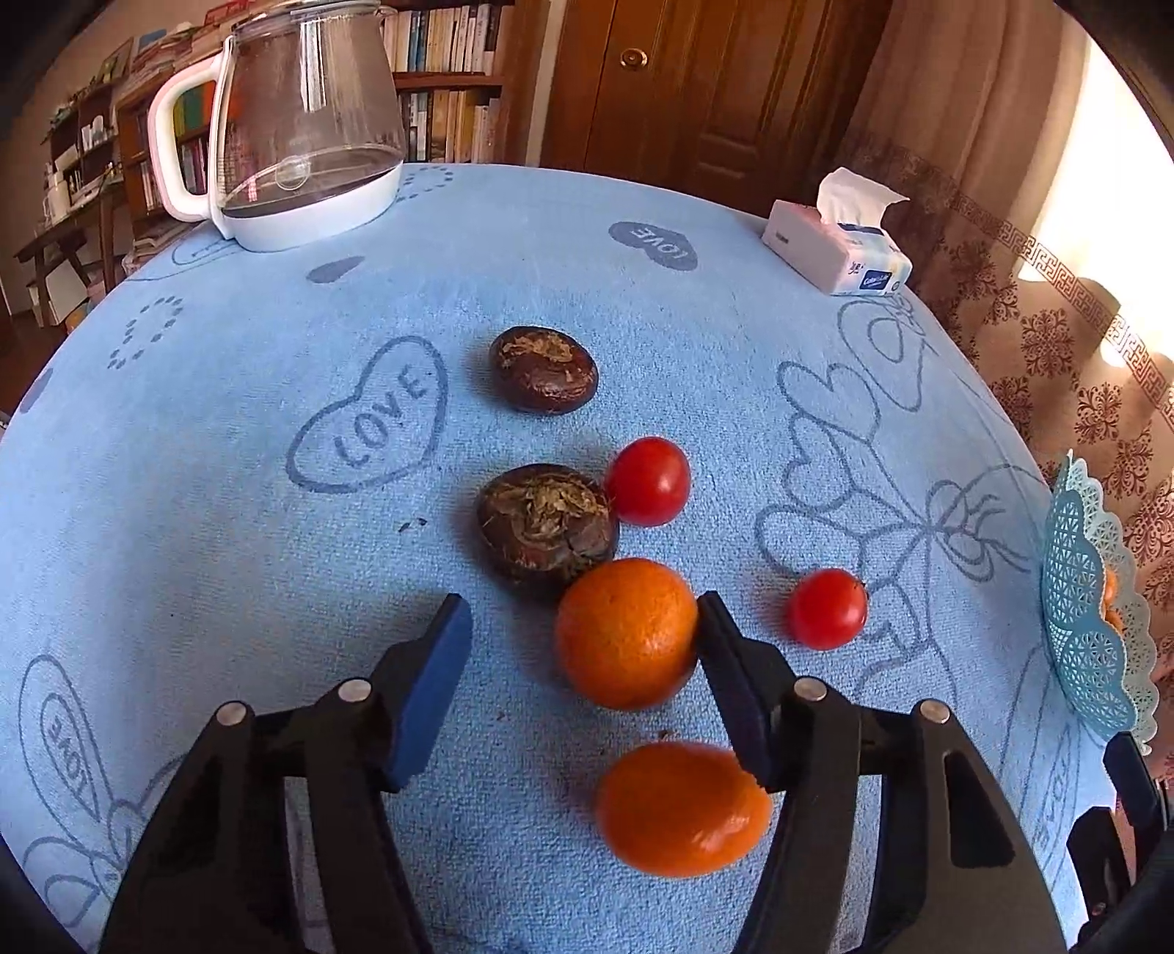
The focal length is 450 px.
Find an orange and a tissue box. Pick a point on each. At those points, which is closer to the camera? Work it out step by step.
Orange: pixel (625, 621), depth ≈ 9.6 cm
Tissue box: pixel (841, 260), depth ≈ 27.6 cm
Depths: 9.6 < 27.6
Closer to the camera: orange
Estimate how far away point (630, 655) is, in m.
0.09
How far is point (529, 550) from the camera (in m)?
0.12
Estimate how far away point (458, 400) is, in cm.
16.8
